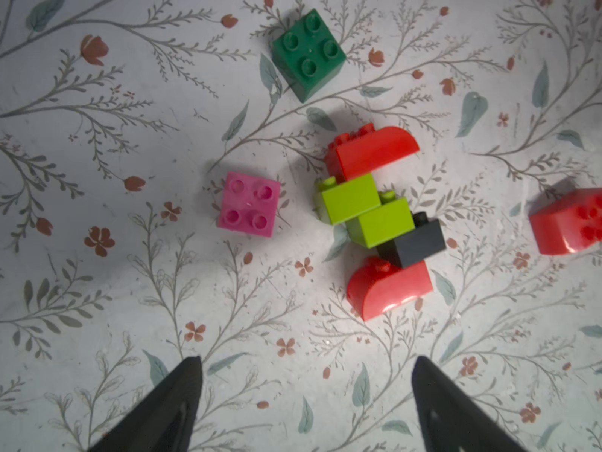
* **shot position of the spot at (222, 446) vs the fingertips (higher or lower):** lower
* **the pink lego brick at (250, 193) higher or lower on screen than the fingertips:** higher
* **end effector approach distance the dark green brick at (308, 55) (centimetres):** 11.0
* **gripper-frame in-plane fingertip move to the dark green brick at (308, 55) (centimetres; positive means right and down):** 0.3, -10.4
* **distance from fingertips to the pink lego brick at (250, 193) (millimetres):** 91
